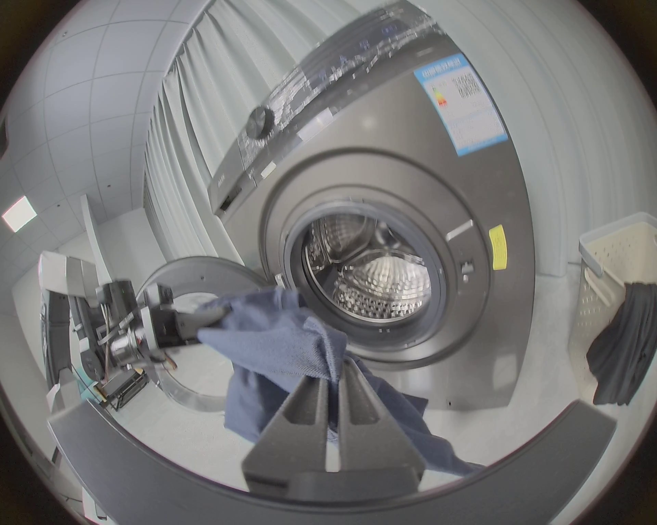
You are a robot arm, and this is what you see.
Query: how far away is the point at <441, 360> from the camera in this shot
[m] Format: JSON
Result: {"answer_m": 0.283}
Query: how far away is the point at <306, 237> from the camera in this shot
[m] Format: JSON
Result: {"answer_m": 0.382}
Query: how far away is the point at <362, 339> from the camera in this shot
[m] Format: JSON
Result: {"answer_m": 0.386}
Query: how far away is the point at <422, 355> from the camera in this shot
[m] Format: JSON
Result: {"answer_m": 0.304}
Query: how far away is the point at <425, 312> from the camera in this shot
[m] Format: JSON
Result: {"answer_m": 0.293}
